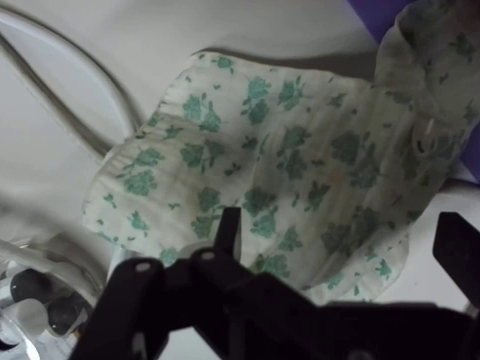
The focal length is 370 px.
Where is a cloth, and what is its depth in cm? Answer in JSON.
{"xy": [290, 160], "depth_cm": 17.2}
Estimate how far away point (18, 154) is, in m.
0.24
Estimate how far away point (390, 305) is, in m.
0.10
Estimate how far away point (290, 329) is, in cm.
7.9
